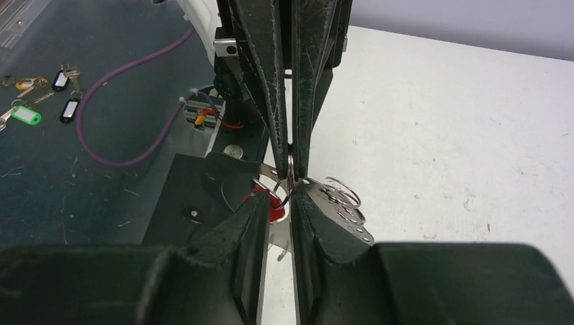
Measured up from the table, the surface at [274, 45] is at 0.320 m.
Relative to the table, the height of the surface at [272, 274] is 0.000 m.
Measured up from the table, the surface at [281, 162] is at 0.290 m.
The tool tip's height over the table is 0.266 m.
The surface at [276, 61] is 0.317 m above the table.
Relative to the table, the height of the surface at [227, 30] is 0.289 m.
